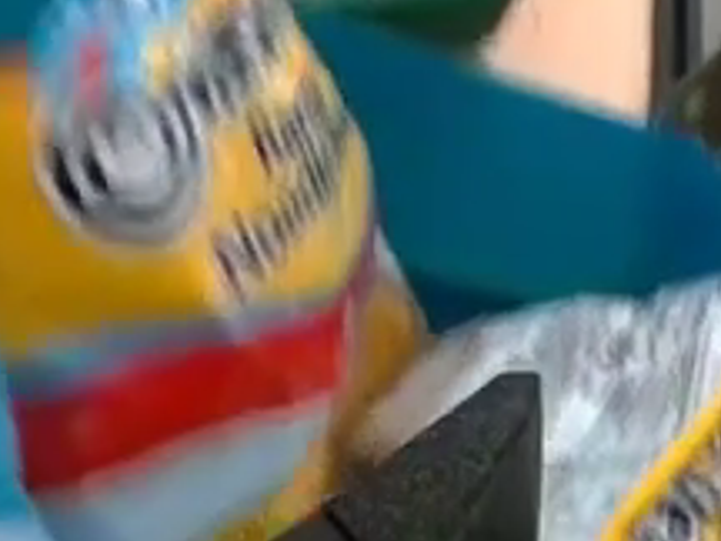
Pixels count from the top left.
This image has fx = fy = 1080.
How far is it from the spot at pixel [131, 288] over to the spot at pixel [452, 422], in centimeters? around 6.5 centimeters
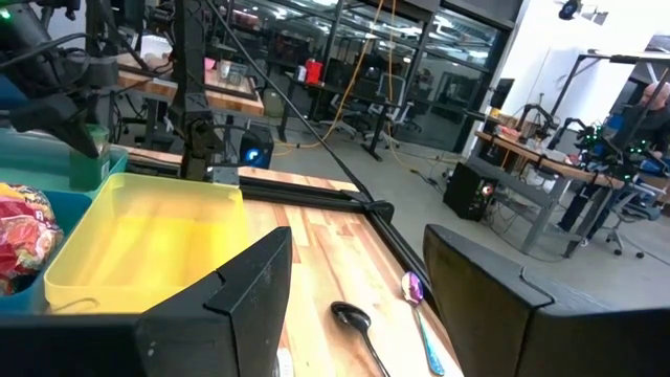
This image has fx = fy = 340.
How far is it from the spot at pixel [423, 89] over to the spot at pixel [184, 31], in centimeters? around 495.7 centimeters
